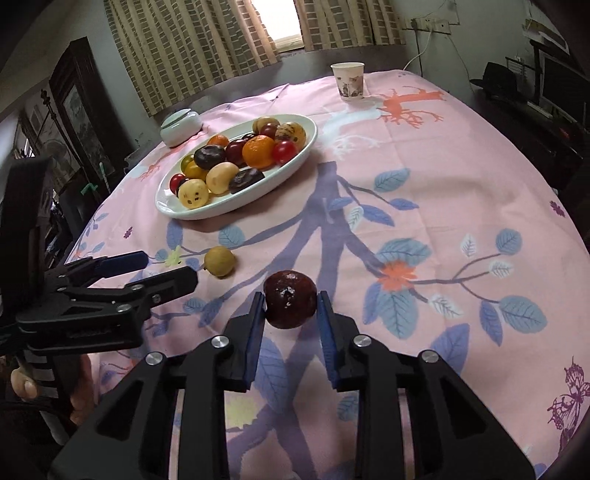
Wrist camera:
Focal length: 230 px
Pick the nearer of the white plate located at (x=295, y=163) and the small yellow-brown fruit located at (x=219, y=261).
small yellow-brown fruit
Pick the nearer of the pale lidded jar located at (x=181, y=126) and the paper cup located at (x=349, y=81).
paper cup
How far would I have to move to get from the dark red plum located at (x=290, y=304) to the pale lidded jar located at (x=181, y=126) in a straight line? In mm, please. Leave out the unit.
650
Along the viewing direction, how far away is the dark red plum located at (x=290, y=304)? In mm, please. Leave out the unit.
117
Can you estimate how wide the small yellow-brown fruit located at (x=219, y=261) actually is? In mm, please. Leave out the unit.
28
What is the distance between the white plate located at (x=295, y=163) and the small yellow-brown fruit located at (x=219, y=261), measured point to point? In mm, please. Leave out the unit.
127
